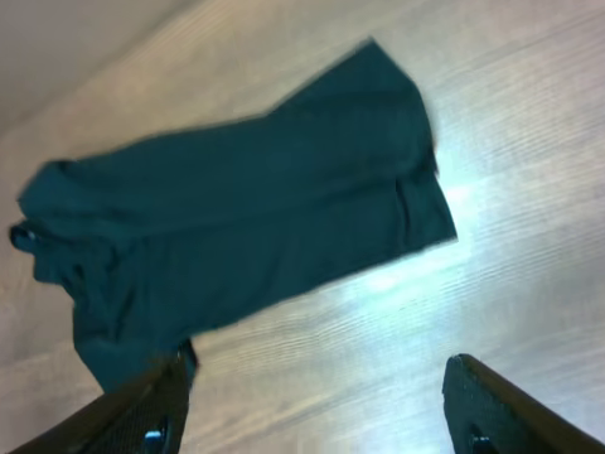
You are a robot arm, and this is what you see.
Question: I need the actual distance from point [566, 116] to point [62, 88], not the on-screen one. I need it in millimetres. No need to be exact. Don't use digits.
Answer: six hundred ninety-three millimetres

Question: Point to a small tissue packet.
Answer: not in the image

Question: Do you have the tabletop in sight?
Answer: yes

